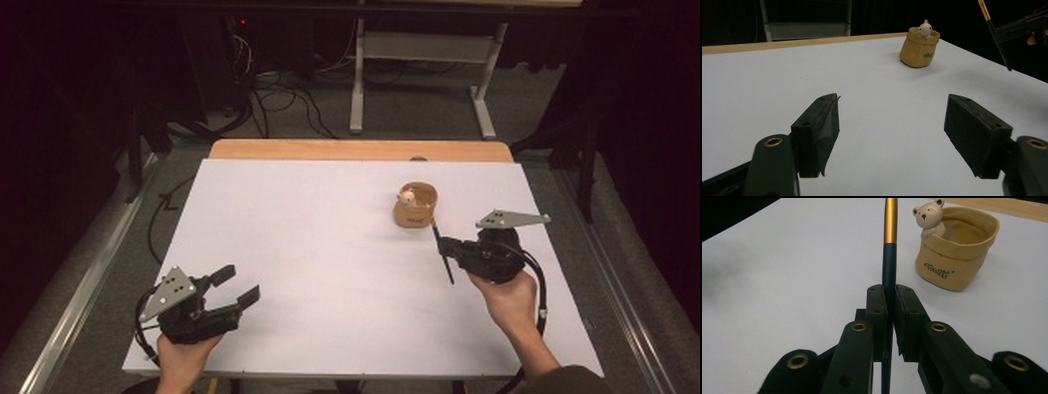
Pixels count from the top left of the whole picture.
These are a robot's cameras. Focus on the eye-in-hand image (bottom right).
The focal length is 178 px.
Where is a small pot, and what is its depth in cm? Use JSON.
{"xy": [957, 255], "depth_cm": 18.4}
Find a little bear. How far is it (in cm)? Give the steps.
Pixel: (928, 217)
Endpoints: (917, 220), (942, 216)
Span in pixels = √((942 − 917)² + (220 − 216)²) = 25 px
Real span ≈ 2.5 cm
Distance from the camera = focal length × real span / span in pixels = 178 × 2.5 / 25 = 17.8 cm
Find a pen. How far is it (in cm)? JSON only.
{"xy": [889, 247], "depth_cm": 8.6}
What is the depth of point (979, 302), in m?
0.220
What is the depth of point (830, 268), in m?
0.301
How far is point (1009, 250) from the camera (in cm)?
26.2
